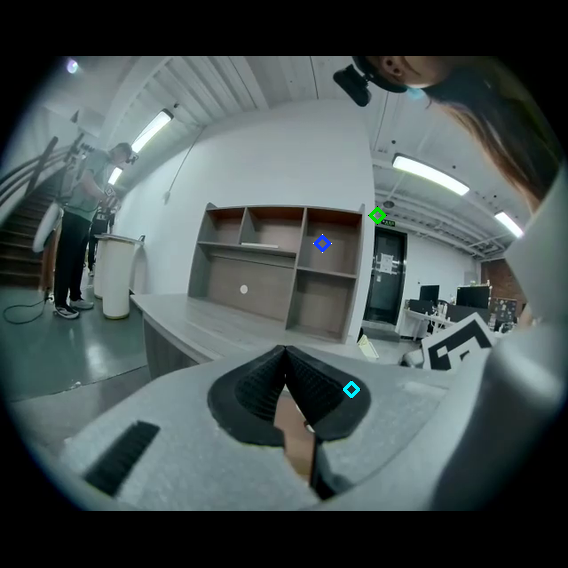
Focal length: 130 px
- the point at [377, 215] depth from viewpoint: 258 centimeters.
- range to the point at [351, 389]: 4 centimeters.
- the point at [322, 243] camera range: 65 centimeters.
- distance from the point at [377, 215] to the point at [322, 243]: 308 centimeters.
